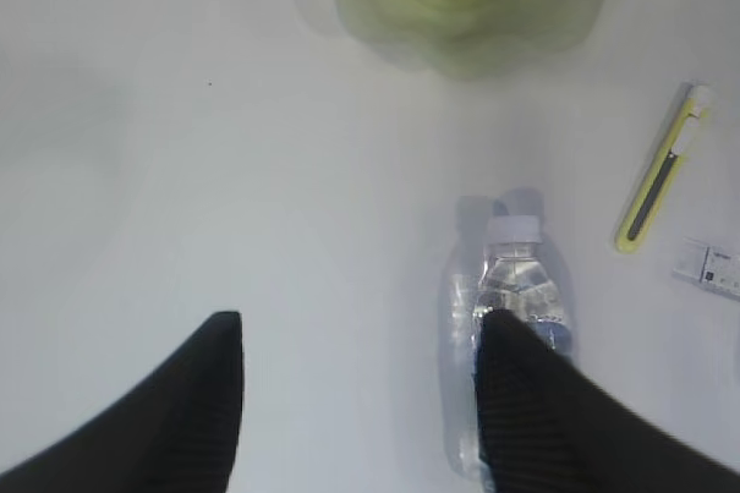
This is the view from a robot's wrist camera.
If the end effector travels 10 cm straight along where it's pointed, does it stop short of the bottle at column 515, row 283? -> yes
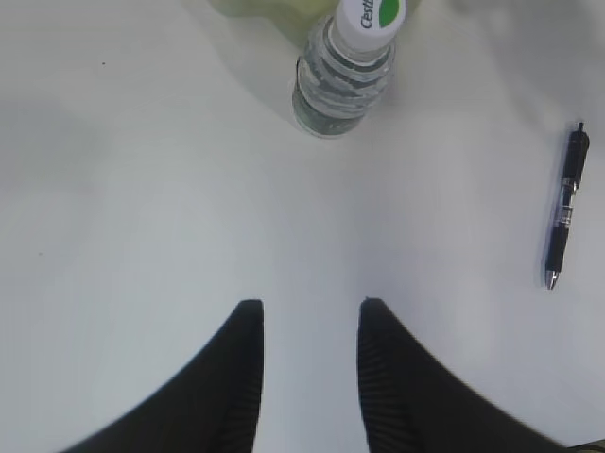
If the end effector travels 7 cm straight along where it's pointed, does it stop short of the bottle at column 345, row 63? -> yes
